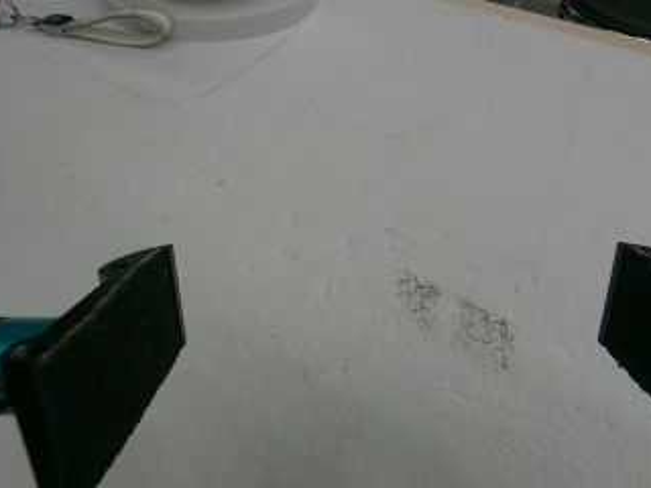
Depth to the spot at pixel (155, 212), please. 20 cm
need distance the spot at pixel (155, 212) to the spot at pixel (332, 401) 12 cm
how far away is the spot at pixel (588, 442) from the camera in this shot 14 cm
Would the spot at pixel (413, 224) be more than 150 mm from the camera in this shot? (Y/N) Y
